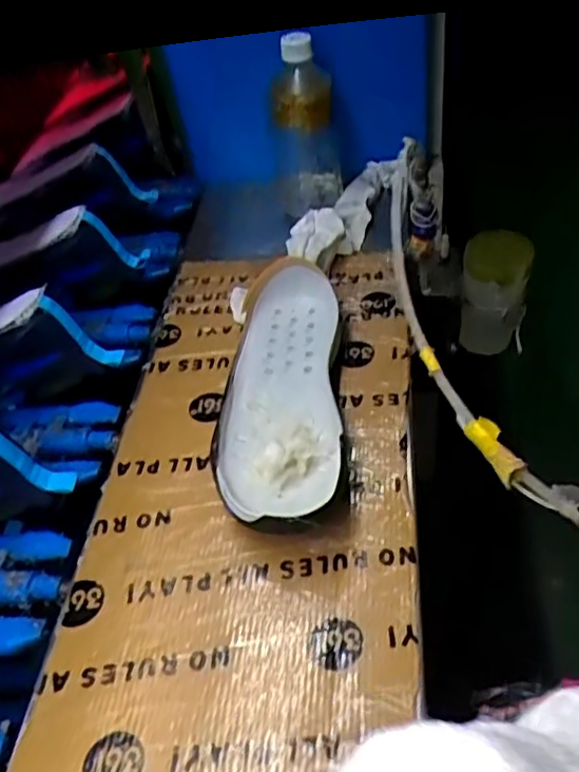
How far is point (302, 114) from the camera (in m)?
0.676
